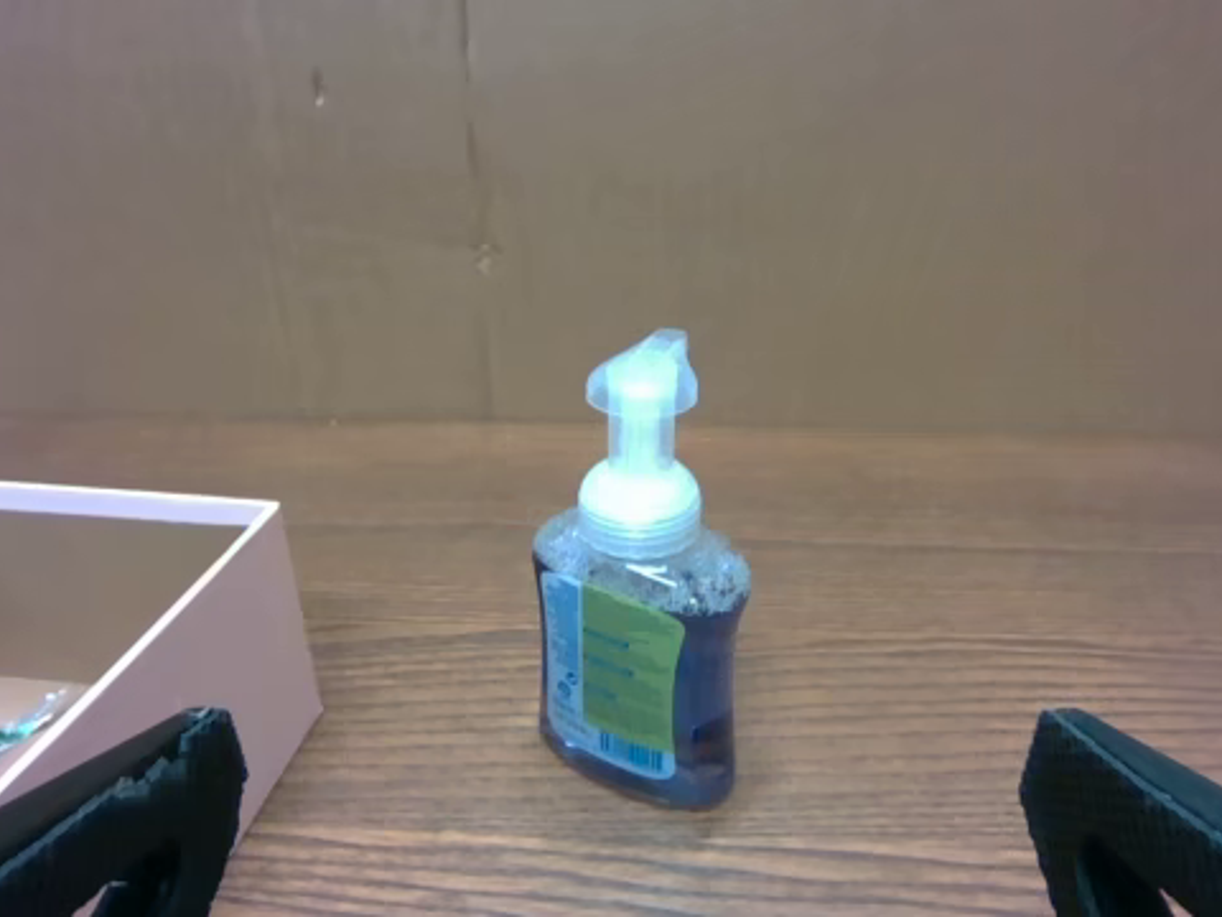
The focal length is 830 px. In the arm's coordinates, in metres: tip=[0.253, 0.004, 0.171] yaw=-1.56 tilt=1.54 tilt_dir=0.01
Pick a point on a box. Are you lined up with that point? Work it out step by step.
Box: at (3, 589)
Going straight down, the gripper lands: below the picture
Error right in the picture ≈ -0.262 m
Error up in the picture ≈ 0.212 m
Picture right, in the arm's axes = (cos(yaw), sin(yaw)) = (cos(-1.56), sin(-1.56)) = (0.011, -1.000)
Picture up, in the arm's axes = (-sin(yaw), cos(yaw)) = (1.000, 0.011)
Move = error right · picture right + error up · picture up = -0.262 · (0.011, -1.000) + 0.212 · (1.000, 0.011) = (0.209, 0.264) m
Goal = tip + move = (0.253, 0.004) + (0.209, 0.264) = (0.462, 0.268) m
Distance to move = √(0.209² + 0.264²) = 0.337 m
Lined up (within 0.02 m)? 0.337 ≥ 0.02, so no
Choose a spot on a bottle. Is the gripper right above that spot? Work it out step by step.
Bottle: at (642, 576)
Going straight down, the gripper lands: below the picture
Error right in the picture ≈ 0.006 m
Error up in the picture ≈ 0.160 m
Picture right, in the arm's axes = (cos(yaw), sin(yaw)) = (cos(-1.56), sin(-1.56)) = (0.011, -1.000)
Picture up, in the arm's axes = (-sin(yaw), cos(yaw)) = (1.000, 0.011)
Move = error right · picture right + error up · picture up = 0.006 · (0.011, -1.000) + 0.160 · (1.000, 0.011) = (0.160, -0.004) m
Goal = tip + move = (0.253, 0.004) + (0.160, -0.004) = (0.413, 0.000) m
Distance to move = √(0.160² + (-0.004)²) = 0.160 m
Lined up (within 0.02 m)? 0.160 ≥ 0.02, so no
